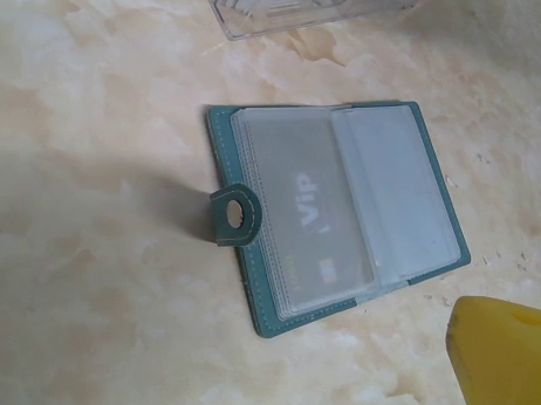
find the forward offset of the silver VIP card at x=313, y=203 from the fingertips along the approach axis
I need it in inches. approx. 5in
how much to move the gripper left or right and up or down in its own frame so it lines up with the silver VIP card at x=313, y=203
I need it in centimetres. right by 4cm, down by 5cm
